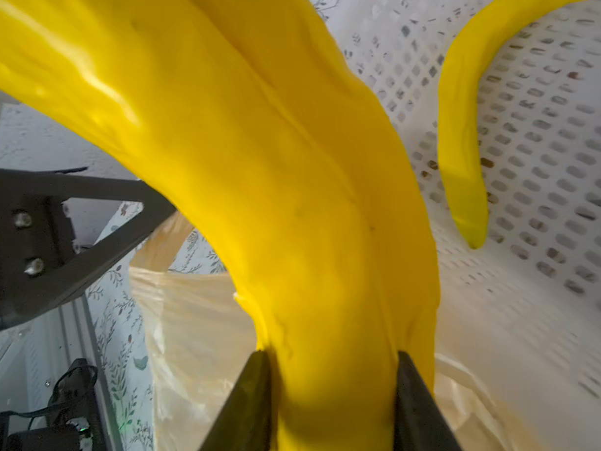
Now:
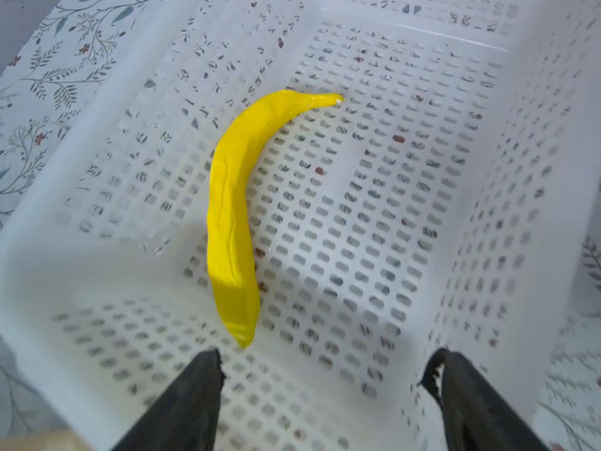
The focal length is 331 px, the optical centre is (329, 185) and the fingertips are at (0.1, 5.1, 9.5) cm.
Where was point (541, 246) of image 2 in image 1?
out of view
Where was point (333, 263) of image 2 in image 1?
[591, 180]
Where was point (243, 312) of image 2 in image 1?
[474, 212]
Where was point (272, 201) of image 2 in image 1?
[505, 109]
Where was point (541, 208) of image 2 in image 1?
out of view
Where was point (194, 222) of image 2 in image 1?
[413, 128]
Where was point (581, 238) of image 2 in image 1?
out of view
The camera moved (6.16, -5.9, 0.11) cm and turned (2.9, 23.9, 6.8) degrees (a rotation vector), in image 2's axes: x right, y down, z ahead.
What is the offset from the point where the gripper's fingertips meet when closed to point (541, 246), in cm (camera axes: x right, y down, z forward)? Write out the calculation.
In image 1: out of view, so can't triangulate
Depth by eye ≈ 13.0 cm
Right of the camera = (x - centre x) * depth / focal length = (541 - 329) * 13.0 / 331 = 8.3 cm
Down from the camera = (y - centre y) * depth / focal length = (246 - 185) * 13.0 / 331 = 2.4 cm
From the fingertips = (right, down, depth) - fingertips = (8.3, 2.4, 13.0) - (0.1, 5.1, 9.5) = (8.2, -2.7, 3.5) cm
Between the fingers? no
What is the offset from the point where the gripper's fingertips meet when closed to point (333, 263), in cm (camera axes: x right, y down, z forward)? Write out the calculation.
In image 1: (591, 180)
Lens distortion: small, but non-square pixels can throw off triangulation
Depth by eye ≈ 24.9 cm
Right of the camera ≈ 0.3 cm
Down from the camera ≈ 5.5 cm
From the fingertips = (right, down, depth) - fingertips = (0.3, 5.5, 24.9) - (0.1, 5.1, 9.5) = (0.2, 0.4, 15.4) cm
Between the fingers? no
